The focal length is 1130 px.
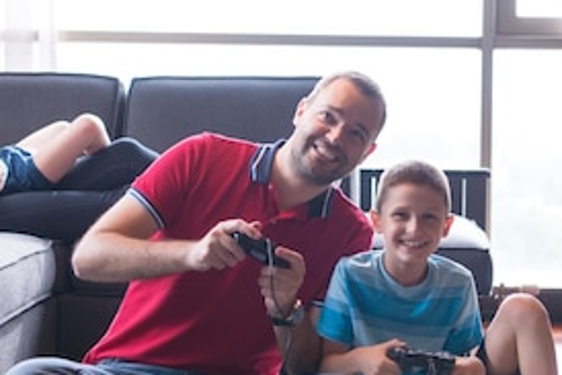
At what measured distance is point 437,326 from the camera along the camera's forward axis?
1931 millimetres

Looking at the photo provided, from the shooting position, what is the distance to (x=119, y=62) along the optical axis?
4309mm

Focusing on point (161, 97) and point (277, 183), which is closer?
point (277, 183)

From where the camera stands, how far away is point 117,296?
110 inches

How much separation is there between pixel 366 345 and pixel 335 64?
8.05ft

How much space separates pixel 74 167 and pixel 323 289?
124 centimetres

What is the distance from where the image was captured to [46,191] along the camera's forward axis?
9.81 ft

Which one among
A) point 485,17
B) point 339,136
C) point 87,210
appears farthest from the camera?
point 485,17

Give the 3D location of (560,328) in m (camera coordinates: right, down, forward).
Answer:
(0.91, 0.46, 3.66)

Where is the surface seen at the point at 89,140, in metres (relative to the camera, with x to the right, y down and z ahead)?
(-0.50, -0.13, 3.06)

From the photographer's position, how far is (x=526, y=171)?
4.13 metres

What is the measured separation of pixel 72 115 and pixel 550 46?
1759 millimetres

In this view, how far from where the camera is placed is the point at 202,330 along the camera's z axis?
1970mm

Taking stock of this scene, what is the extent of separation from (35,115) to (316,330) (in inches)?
63.0

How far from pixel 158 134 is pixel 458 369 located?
1.60 meters

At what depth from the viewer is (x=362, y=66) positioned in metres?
4.20

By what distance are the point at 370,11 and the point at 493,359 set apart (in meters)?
2.47

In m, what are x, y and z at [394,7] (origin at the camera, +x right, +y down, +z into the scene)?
(0.42, -0.67, 4.20)

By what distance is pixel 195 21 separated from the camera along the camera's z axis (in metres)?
4.26

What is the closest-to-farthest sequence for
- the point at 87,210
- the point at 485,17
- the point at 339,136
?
1. the point at 339,136
2. the point at 87,210
3. the point at 485,17

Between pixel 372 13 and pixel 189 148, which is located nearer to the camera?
pixel 189 148

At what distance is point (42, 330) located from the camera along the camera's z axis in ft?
9.01

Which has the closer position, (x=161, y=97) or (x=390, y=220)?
(x=390, y=220)
